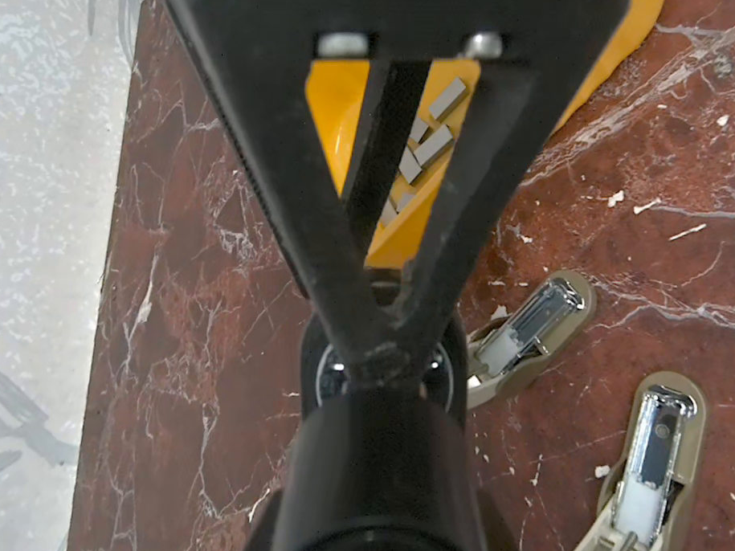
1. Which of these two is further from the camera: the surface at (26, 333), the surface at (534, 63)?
The surface at (26, 333)
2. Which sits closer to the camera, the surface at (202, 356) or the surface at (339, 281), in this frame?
The surface at (339, 281)
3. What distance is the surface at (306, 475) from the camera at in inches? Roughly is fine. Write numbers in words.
Three inches
